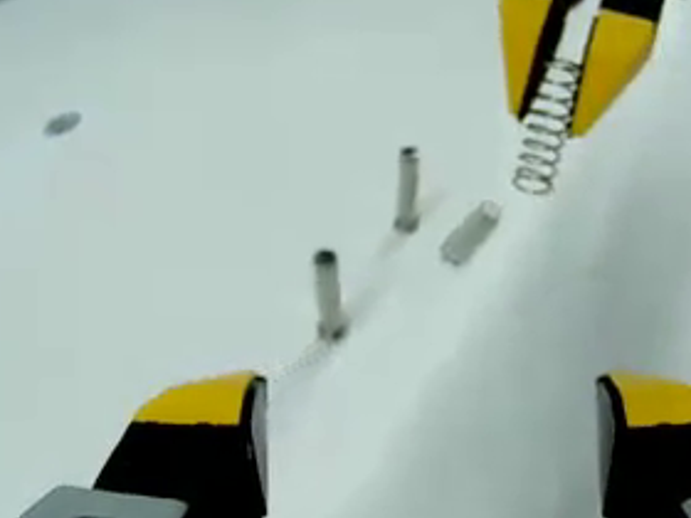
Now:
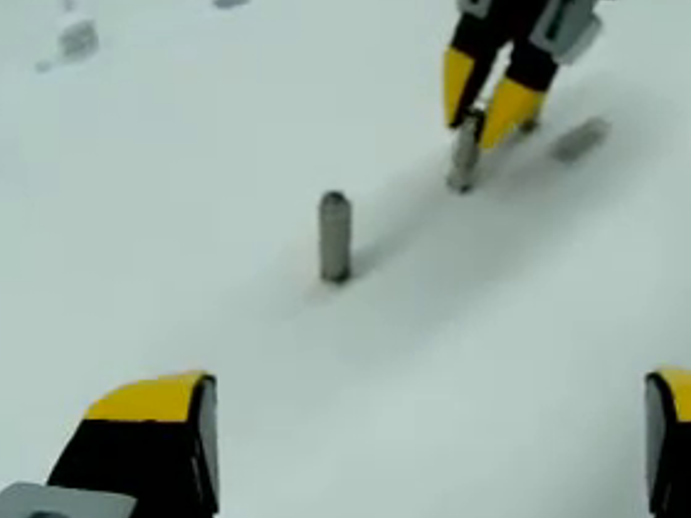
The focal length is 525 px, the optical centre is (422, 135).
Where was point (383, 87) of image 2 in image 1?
[236, 210]
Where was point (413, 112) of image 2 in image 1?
[274, 237]
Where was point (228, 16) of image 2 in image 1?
[66, 140]
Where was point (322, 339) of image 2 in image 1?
out of view
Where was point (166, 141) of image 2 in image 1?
[12, 327]
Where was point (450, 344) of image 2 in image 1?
out of view
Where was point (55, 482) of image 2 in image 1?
on the gripper
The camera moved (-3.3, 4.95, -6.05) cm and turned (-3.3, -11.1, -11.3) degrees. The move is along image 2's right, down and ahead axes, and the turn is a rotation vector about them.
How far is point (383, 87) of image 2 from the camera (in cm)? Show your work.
Same point in image 1: (236, 210)
Lens distortion: too large to triangulate
Estimated depth ≈ 41.4 cm
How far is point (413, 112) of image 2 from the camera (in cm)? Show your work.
Same point in image 1: (274, 237)
Lens distortion: too large to triangulate
Estimated depth ≈ 39.2 cm
